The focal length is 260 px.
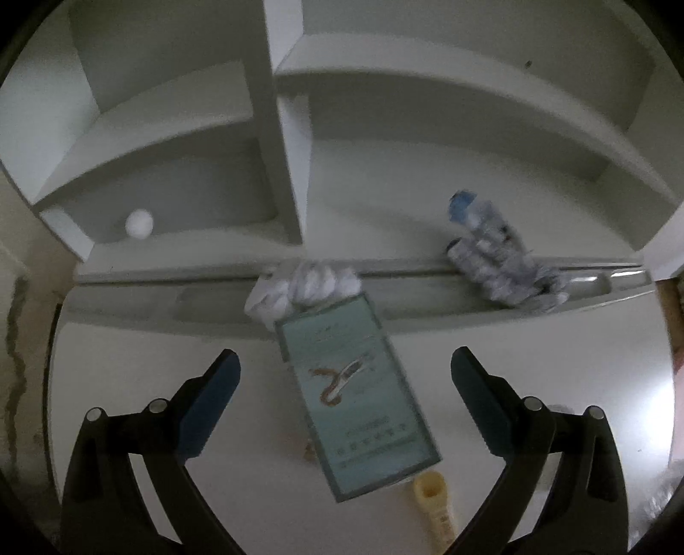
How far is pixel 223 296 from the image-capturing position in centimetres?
18.2

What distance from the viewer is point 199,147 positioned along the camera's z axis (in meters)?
0.130

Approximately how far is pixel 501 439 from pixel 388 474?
0.065m

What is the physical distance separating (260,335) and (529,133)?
1.260 ft

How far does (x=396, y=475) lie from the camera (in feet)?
0.324

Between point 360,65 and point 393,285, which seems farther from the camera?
point 393,285

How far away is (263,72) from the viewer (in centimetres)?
9.2

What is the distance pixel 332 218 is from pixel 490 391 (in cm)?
17.7

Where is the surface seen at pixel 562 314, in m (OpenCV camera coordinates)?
(0.198, 0.033, 0.172)

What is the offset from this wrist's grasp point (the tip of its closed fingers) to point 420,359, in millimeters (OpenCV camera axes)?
(52, 19, 30)

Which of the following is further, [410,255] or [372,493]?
[410,255]

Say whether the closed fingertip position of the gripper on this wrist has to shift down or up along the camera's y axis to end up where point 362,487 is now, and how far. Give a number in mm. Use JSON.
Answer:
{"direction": "down", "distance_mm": 66}

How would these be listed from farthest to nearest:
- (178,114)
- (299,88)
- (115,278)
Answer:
(115,278), (178,114), (299,88)

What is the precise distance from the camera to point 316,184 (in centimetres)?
23.6

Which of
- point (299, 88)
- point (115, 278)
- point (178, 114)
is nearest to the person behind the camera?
point (299, 88)

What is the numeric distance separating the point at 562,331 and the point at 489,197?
0.501 ft

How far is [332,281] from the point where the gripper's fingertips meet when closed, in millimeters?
54

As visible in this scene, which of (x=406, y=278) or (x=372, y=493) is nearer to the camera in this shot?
(x=372, y=493)

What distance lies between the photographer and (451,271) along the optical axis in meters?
0.192

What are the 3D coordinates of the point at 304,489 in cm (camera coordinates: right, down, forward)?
(-2.2, 12.9, 12.1)

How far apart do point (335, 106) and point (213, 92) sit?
5.55 inches

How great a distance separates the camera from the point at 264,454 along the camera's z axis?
0.433ft

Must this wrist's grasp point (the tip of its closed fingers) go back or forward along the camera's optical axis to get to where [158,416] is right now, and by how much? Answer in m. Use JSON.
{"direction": "back", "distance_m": 0.072}

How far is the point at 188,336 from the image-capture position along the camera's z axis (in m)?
0.167

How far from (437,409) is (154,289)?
0.235 m

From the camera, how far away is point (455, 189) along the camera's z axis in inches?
9.32

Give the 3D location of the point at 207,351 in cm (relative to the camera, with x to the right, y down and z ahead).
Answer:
(-9.3, 5.1, 16.2)
